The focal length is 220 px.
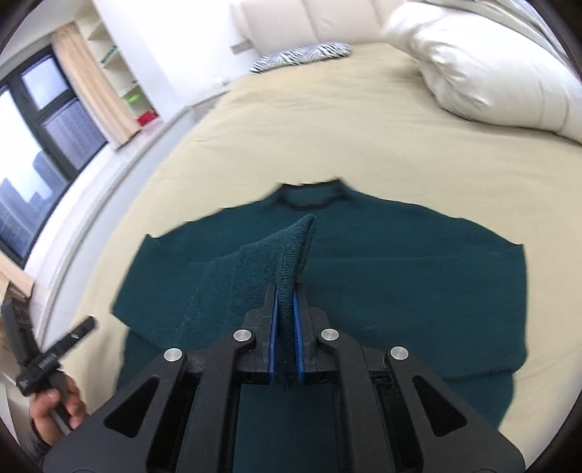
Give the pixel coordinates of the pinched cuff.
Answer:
(291, 262)

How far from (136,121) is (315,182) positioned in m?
2.347

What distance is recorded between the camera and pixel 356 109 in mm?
424

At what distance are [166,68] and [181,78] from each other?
0.594 feet

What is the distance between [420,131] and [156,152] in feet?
5.169

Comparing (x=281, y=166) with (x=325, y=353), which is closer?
(x=325, y=353)

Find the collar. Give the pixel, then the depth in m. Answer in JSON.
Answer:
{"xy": [309, 195], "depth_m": 0.289}

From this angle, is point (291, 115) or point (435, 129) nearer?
point (435, 129)

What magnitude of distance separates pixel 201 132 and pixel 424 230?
68.3cm

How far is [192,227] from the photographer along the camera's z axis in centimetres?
32.4

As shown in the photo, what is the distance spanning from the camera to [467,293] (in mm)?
151

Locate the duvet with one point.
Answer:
(491, 66)

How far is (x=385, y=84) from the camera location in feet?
1.626

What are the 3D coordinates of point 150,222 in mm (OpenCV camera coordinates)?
(-278, -29, 403)

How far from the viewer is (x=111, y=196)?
1017 millimetres

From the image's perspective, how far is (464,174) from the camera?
23.2 centimetres

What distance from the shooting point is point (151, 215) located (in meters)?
0.417

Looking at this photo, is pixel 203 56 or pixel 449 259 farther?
pixel 203 56

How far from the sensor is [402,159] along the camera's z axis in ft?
0.938

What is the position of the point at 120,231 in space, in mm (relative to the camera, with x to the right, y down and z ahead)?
(-396, -11, 436)
